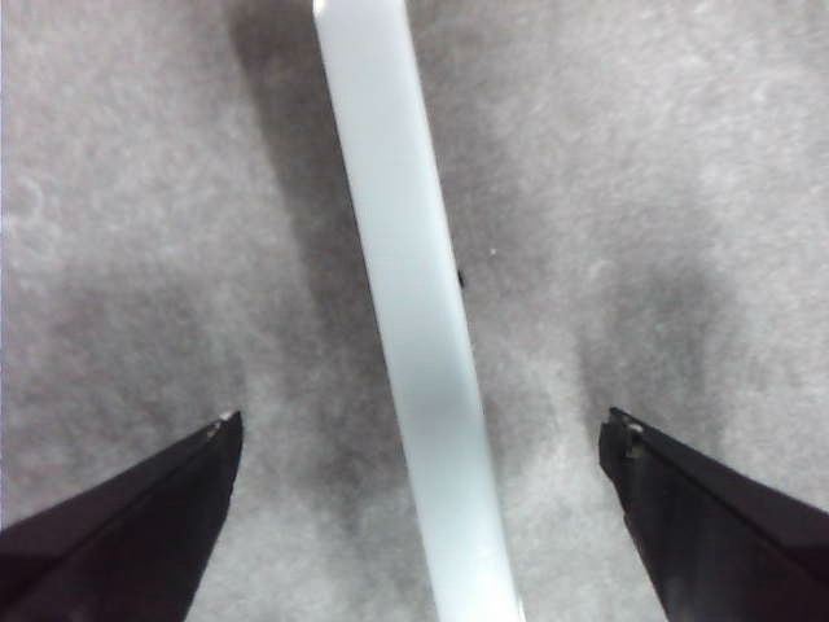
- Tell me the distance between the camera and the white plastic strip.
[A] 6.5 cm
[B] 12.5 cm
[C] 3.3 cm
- [B]
